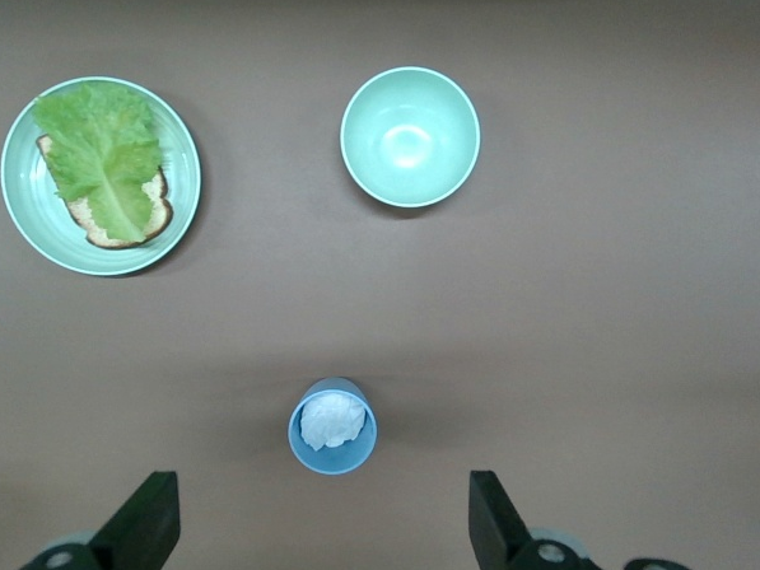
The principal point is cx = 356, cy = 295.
**How far and in which direction is the greyer blue cup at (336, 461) from the gripper's fingertips? Give it as x, y, z in centimeters using camera axes x right, y up, z forward.**
-0.9, -9.8, 31.2

